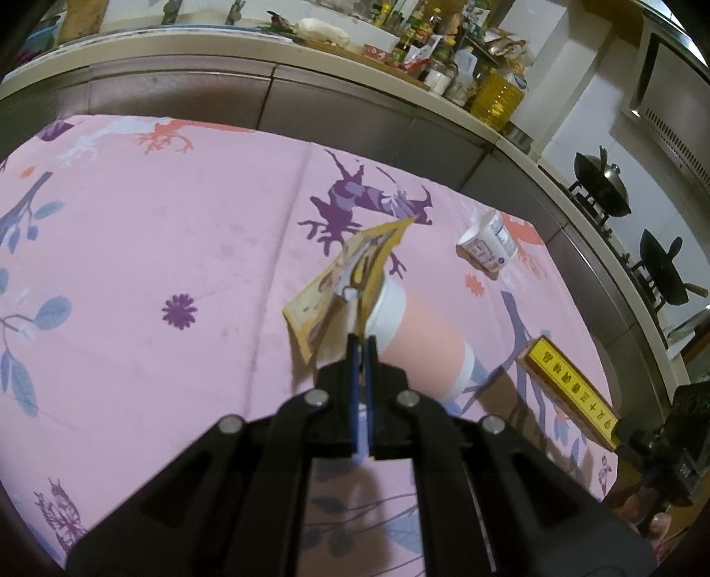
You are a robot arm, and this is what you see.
What depth would a depth sensor at the camera report for the surface at (x=132, y=353)? (in meters) Use a full sentence. The estimated depth of the surface at (x=132, y=353) from the camera is 0.120 m.
Tell me whether the surface at (x=338, y=212) is closer to the camera than the surface at (x=577, y=383). Reply YES or NO. NO
The surface at (x=318, y=132) and the surface at (x=179, y=392): which of them is farther from the lens? Use a full sentence. As for the surface at (x=318, y=132) and the surface at (x=179, y=392), the farther away is the surface at (x=318, y=132).
the surface at (x=129, y=292) further than 0.3 m from cam
Reply YES or NO. NO
